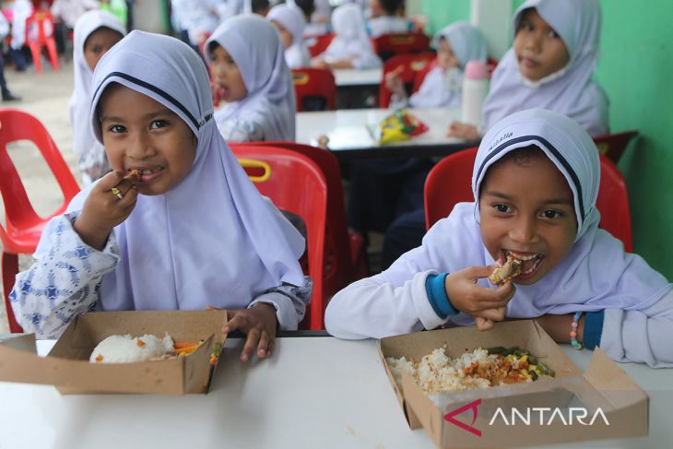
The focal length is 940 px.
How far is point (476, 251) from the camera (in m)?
1.396
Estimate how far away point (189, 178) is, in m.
1.443
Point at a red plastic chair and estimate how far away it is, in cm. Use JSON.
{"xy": [460, 190], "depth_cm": 176.2}
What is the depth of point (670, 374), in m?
1.229
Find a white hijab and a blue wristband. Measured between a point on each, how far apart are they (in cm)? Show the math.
White hijab: pixel (198, 210), depth ≈ 145.0 cm
Blue wristband: pixel (439, 296), depth ≈ 127.4 cm
Offset across the image ≈ 37.1 cm
Depth offset = 145.0 - 127.4 = 17.6 cm
Total distance = √(offset across the image² + depth offset²) = √(37.1² + 17.6²) = 41.1 cm
